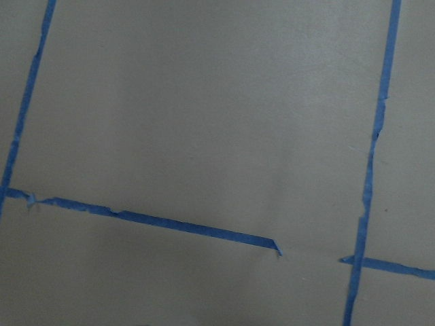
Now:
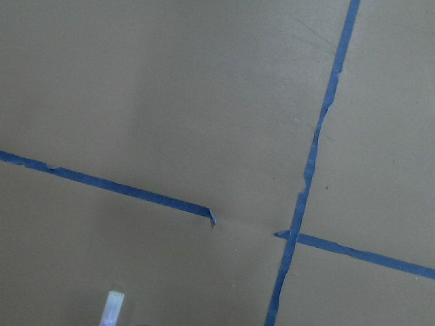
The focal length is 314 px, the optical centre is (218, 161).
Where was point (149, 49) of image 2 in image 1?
[200, 90]
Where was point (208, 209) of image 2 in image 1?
[272, 240]
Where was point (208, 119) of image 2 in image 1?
[263, 153]
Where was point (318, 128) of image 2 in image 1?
[371, 153]
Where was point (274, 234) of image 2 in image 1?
[339, 260]
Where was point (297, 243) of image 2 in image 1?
[363, 267]
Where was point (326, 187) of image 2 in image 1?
[385, 210]
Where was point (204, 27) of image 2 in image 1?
[251, 66]
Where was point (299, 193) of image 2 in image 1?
[359, 218]
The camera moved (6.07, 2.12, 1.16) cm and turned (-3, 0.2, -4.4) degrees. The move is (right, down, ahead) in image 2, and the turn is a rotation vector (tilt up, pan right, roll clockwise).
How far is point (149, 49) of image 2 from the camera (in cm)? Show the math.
Same point in image 1: (200, 90)
Lens distortion: small
Without the rotation = (200, 90) rotated by (3, -0.2, 4.4) degrees = (205, 71)
Shift in x = 205 - 149 = 56 px
Pixels from centre = 205 - 218 = -13 px
Depth = (focal length * move right - pixels from centre * move ahead) / shift = (314 * 6.07 - (-13) * 1.16) / 56 = (1905.98 - (-15.08)) / 56 = 1921.06 / 56 = 34.3 cm
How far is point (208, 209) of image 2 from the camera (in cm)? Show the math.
Same point in image 1: (272, 240)
Lens distortion: small
Without the rotation = (272, 240) rotated by (3, -0.2, 4.4) degrees = (265, 227)
Shift in x = 265 - 208 = 57 px
Pixels from centre = 265 - 218 = 47 px
Depth = (focal length * move right - pixels from centre * move ahead) / shift = (314 * 6.07 - 47 * 1.16) / 57 = (1905.98 - 54.52) / 57 = 1851.46 / 57 = 32.5 cm
